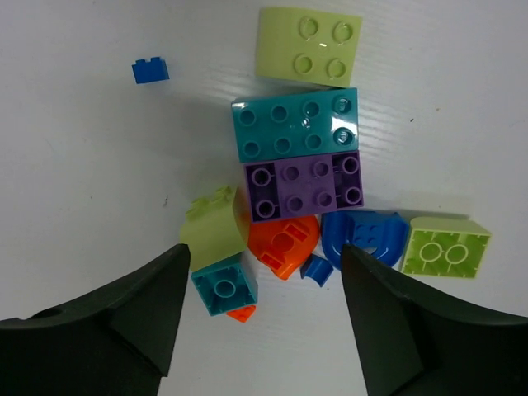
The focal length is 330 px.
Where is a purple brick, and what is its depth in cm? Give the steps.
Position in the image: (312, 185)
Opposite edges: (248, 193), (359, 178)
Span in pixels = √((359 - 248)² + (193 - 178)²) = 112 px
Real span ≈ 6.1 cm
Depth = focal length · real span / span in pixels = 330 · 6.1 / 112 = 18.0 cm
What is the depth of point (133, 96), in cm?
17.6
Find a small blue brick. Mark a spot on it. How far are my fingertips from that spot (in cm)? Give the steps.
Where the fingertips would meet: pixel (263, 249), depth ≈ 14.9 cm
Small blue brick: pixel (147, 72), depth ≈ 16.6 cm
Ahead = object depth - fingertip depth = 16.6 - 14.9 = 1.7 cm
Right of the fingertips ≈ -6.0 cm
Down from the fingertips ≈ -8.8 cm
Total distance = √(ahead² + right² + down²) = √(1.7² + (-6.0)² + (-8.8)²) = 10.8 cm
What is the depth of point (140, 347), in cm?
9.2
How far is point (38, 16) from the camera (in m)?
0.162
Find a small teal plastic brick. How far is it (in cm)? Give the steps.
Position in the image: (226, 285)
Opposite edges: (201, 297), (252, 276)
Span in pixels = √((252 - 201)² + (297 - 276)²) = 55 px
Real span ≈ 3.4 cm
Depth = focal length · real span / span in pixels = 330 · 3.4 / 55 = 20.4 cm
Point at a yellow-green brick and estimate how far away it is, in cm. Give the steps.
Position in the image: (308, 45)
Opposite edges: (258, 38), (355, 52)
Span in pixels = √((355 - 258)² + (52 - 38)²) = 98 px
Real span ≈ 4.8 cm
Depth = focal length · real span / span in pixels = 330 · 4.8 / 98 = 16.2 cm
